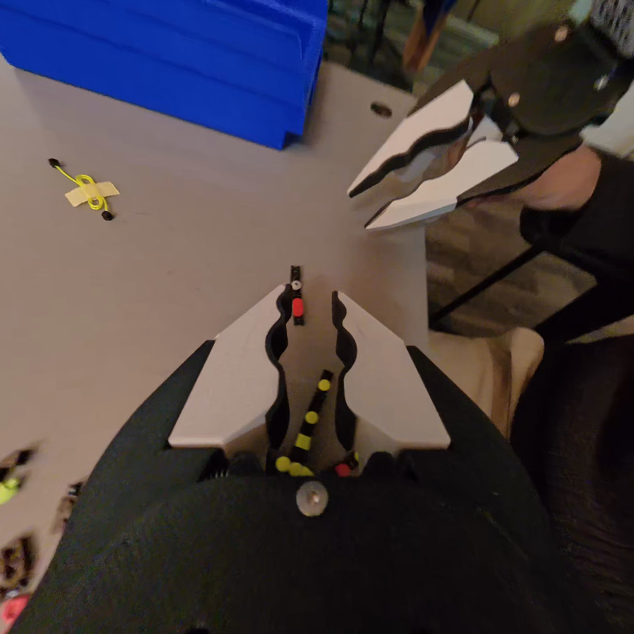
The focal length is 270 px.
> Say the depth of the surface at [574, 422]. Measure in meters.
~0.189 m
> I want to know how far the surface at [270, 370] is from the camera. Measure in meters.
~0.083 m
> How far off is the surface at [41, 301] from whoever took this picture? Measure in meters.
~0.178 m
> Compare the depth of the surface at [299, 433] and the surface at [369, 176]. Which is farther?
the surface at [369, 176]
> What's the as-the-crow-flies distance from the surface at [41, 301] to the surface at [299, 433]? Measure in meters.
~0.194 m
